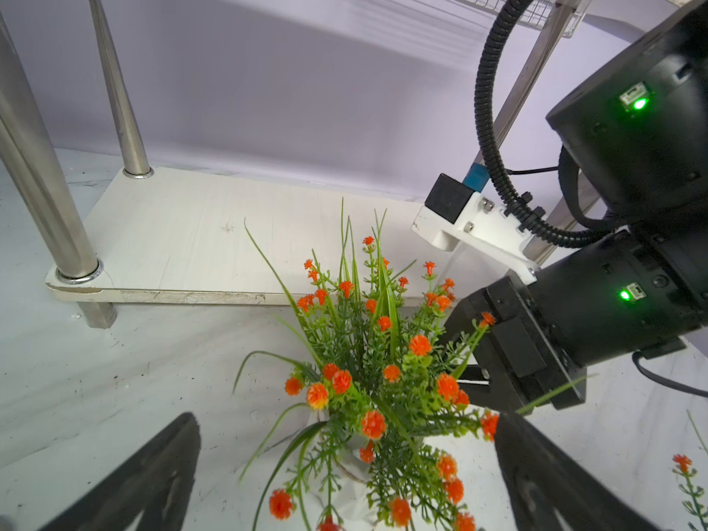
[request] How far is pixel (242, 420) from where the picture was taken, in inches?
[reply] Roughly 10.4 inches.
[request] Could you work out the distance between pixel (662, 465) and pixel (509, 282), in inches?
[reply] Roughly 14.7 inches.
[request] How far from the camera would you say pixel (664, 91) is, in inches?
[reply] Roughly 4.6 inches.
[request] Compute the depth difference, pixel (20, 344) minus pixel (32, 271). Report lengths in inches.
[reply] Roughly -1.9 inches.
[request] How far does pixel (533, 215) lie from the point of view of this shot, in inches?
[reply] Roughly 7.3 inches.
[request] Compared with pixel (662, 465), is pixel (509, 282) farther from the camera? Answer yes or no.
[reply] No.
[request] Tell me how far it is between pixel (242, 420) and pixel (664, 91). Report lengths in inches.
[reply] Roughly 12.9 inches.
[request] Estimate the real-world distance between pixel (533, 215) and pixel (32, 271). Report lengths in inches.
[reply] Roughly 18.3 inches.
